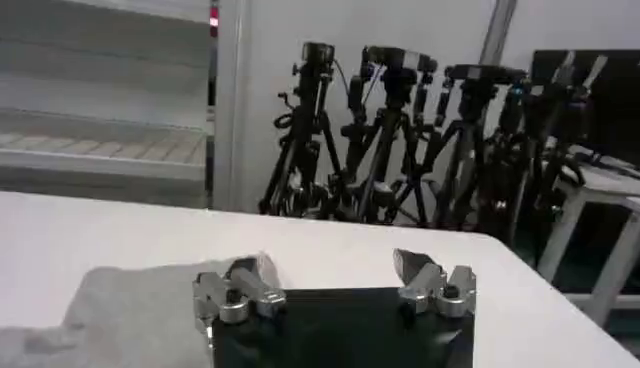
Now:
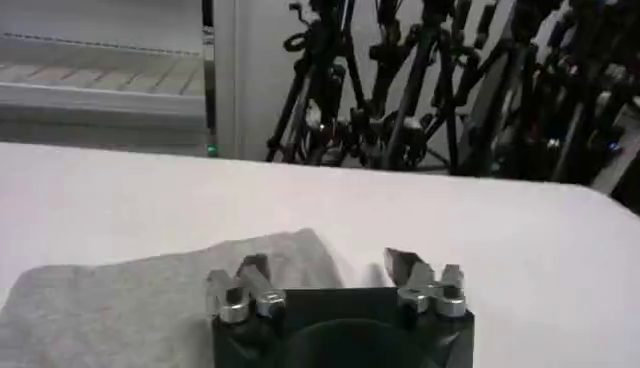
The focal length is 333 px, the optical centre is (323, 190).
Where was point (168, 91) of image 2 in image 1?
[176, 160]
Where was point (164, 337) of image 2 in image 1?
[170, 307]
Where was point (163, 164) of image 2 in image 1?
[172, 213]
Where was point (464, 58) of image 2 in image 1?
[427, 134]
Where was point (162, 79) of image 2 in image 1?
[171, 150]
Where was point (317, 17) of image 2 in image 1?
[299, 104]
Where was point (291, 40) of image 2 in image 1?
[280, 119]
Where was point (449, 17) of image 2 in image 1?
[406, 103]
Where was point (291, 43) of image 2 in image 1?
[280, 121]
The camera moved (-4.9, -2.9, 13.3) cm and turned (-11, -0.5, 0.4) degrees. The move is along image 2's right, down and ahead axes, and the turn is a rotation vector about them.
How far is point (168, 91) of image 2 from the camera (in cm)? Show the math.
In image 1: (176, 160)
Lens distortion: small
With the camera's turn undone = (176, 160) rotated by (11, 0.5, -0.4) degrees = (174, 95)
Disparity in x = 174 - 168 = 6 px, too small to triangulate
Depth ≈ 67.9 cm
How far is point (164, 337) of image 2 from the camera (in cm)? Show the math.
In image 1: (170, 307)
Lens distortion: small
With the camera's turn undone = (170, 307) rotated by (11, 0.5, -0.4) degrees = (181, 240)
Disparity in y = 240 - 337 = -97 px
Pixels from centre = 240 - 190 = 50 px
Depth = (focal length × move down - pixels from centre × move ahead) / disparity = (333 × (-2.9) - 50 × 13.3) / (-97) = (-965.7 - 665) / (-97) = -1630.7 / (-97) = 16.8 cm
